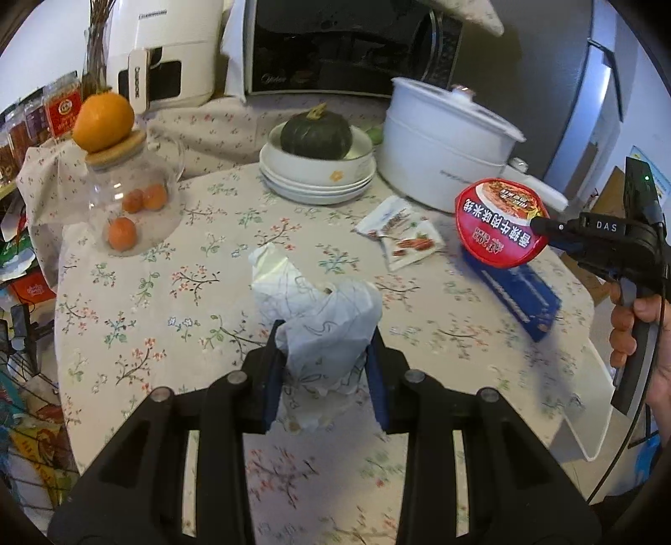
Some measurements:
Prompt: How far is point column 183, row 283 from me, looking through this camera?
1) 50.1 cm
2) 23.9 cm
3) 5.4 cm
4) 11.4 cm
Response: 2

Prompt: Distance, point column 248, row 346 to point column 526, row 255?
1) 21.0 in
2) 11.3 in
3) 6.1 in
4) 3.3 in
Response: 2

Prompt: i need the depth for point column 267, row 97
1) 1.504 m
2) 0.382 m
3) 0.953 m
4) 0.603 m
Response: 2

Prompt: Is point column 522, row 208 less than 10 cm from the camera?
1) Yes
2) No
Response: 2

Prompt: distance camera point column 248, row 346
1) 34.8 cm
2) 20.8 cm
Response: 2

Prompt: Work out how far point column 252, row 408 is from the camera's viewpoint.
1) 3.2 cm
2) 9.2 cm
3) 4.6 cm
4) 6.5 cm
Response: 4

